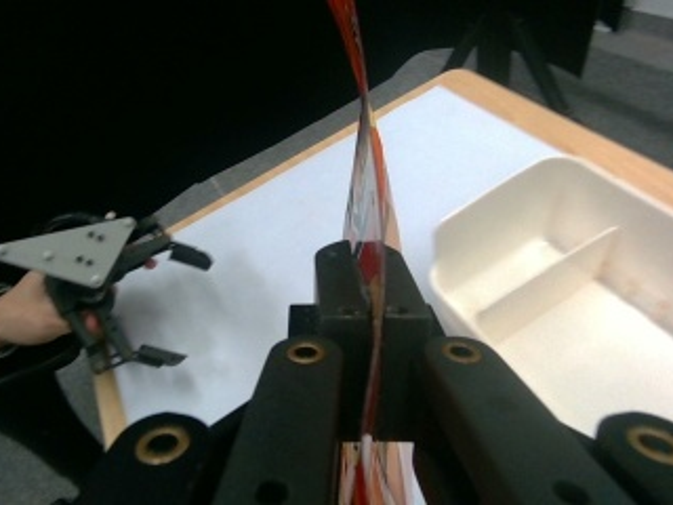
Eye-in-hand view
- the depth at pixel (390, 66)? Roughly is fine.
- 151 cm.
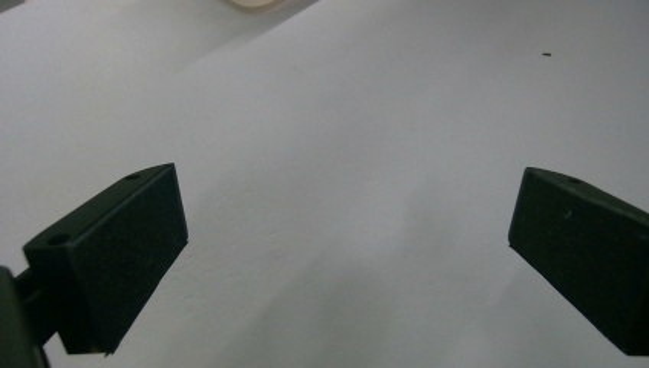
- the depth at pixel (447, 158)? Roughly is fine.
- 17 cm.
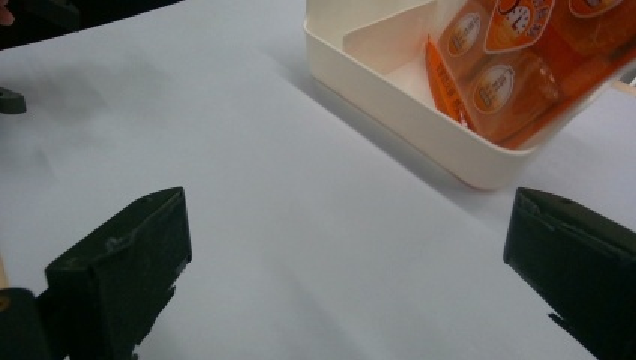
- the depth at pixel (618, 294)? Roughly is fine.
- 6 cm.
